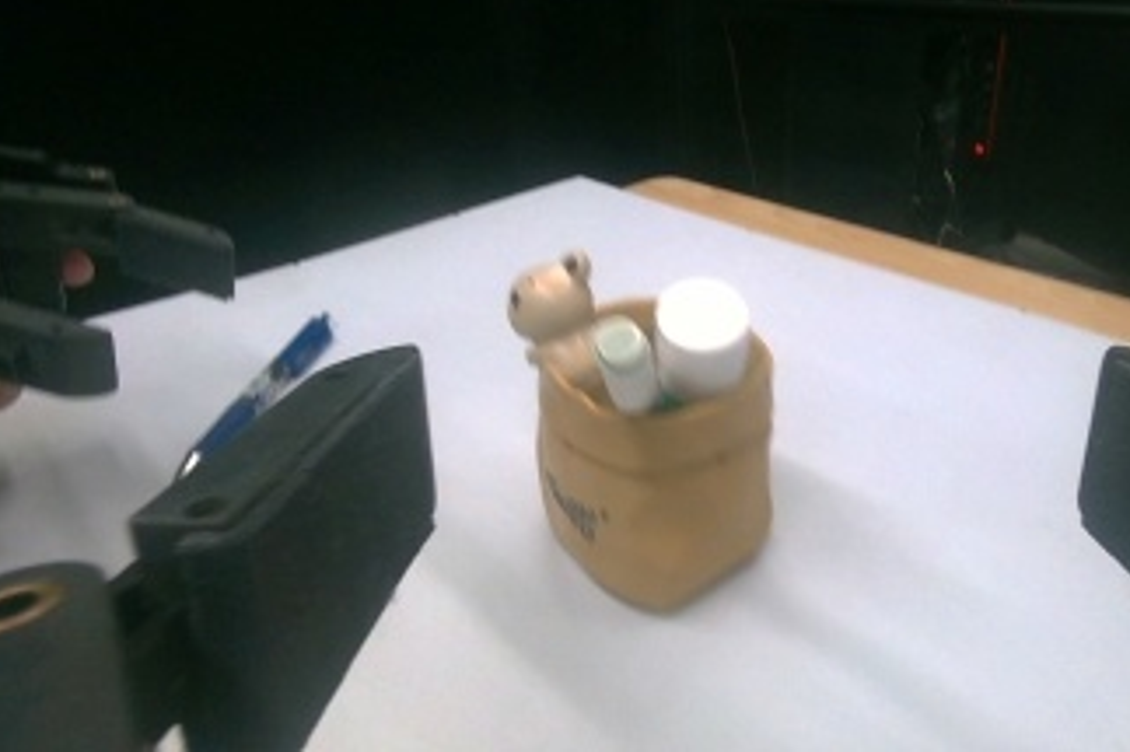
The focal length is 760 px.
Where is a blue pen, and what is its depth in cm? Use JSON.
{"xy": [313, 341], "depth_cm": 40.7}
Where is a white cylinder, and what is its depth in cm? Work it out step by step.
Pixel: (704, 323)
Edge pixels: (701, 278), (701, 396)
Apparent size = 396 - 278 = 118 px
Real size ≈ 3.3 cm
Depth = focal length × real size / apparent size = 760 × 3.3 / 118 = 21.3 cm
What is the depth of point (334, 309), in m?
0.457
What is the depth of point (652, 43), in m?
1.502
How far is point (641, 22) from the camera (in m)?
1.517
